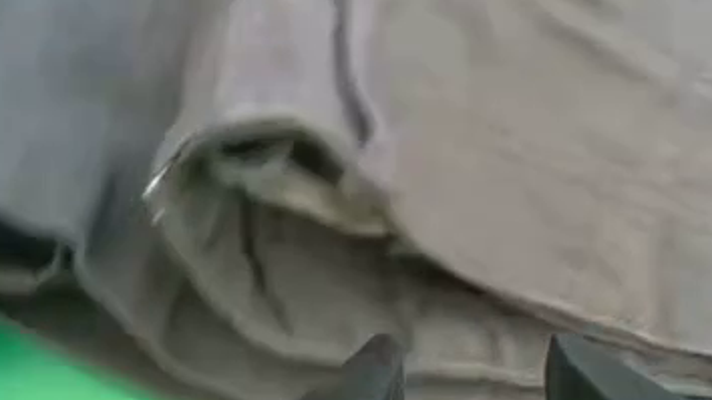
Relative to the camera, point column 680, row 266 sits at a depth of 0.17 metres.
The distance between the lens and point column 57, row 173 is 0.14 metres.
Comparing point column 41, row 163 and point column 568, row 41, the smaller distance from the camera belongs to point column 41, row 163.
The camera sees point column 381, row 286 at a depth of 0.17 metres.
